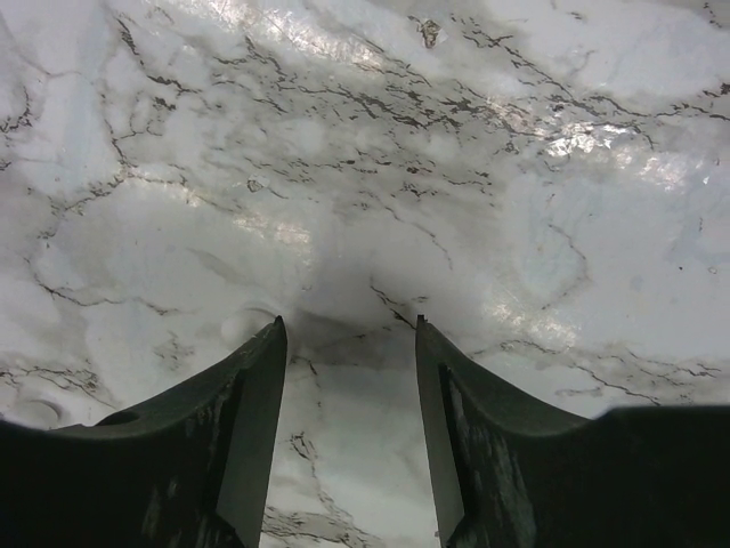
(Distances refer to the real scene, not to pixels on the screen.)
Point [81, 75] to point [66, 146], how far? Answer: 2.4 cm.
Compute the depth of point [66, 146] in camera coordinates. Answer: 14.9 cm.
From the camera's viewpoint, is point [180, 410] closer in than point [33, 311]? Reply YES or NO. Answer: YES.
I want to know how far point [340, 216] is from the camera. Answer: 14.6 cm.
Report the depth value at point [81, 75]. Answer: 14.1 cm.
